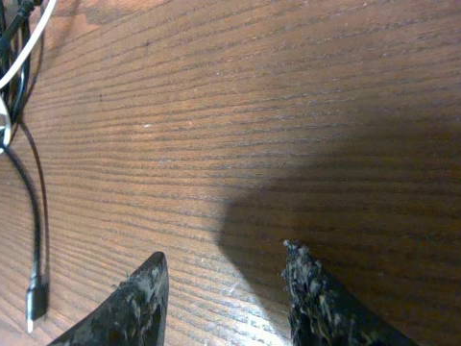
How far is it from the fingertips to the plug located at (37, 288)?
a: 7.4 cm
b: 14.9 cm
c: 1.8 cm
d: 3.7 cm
b

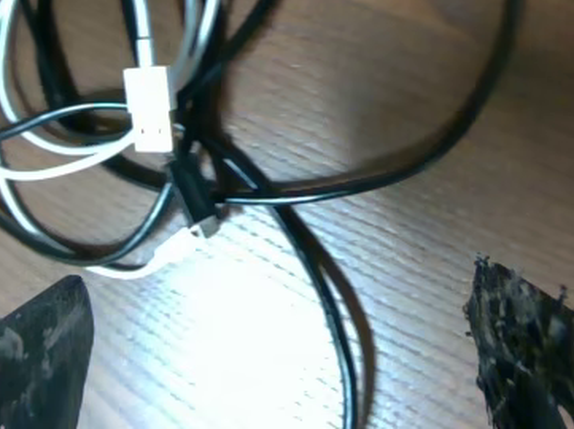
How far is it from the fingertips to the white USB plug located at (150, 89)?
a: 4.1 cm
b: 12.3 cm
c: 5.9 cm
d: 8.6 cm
d

